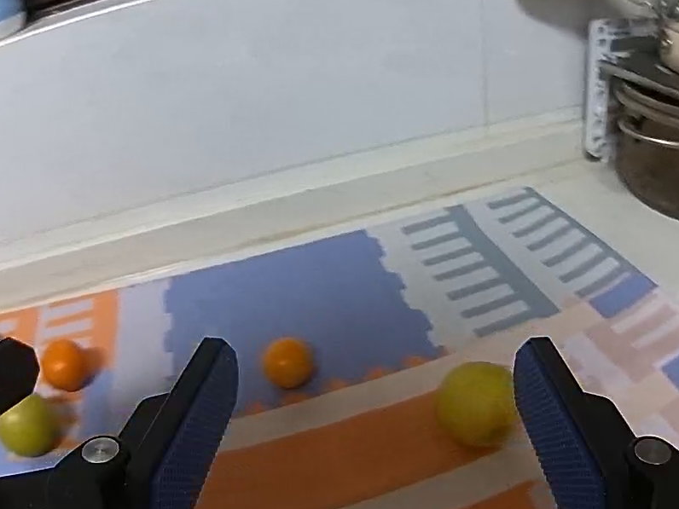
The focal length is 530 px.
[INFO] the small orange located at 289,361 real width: 3 cm
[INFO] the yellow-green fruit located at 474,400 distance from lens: 26 cm
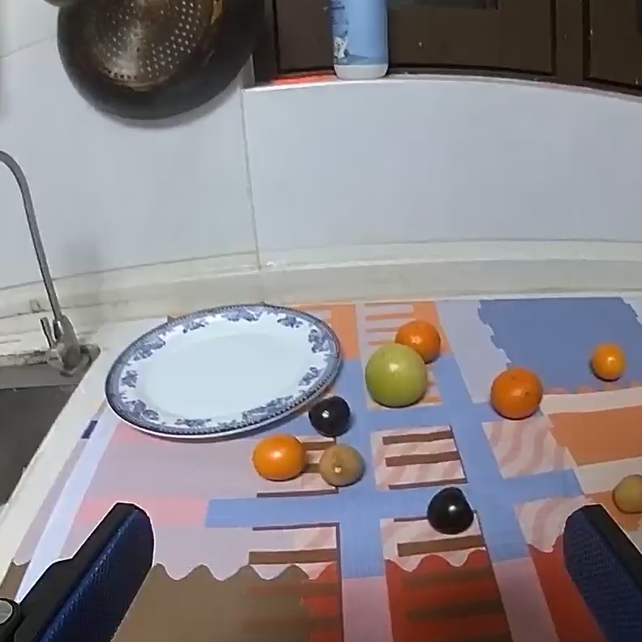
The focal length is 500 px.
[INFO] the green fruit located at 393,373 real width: 5 cm
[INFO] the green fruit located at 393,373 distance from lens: 38 cm
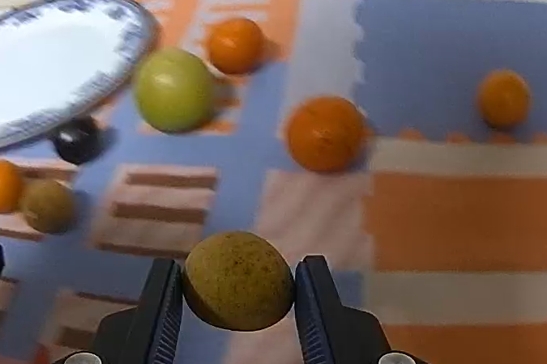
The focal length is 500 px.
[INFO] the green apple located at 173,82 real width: 5 cm
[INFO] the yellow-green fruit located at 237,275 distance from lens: 11 cm
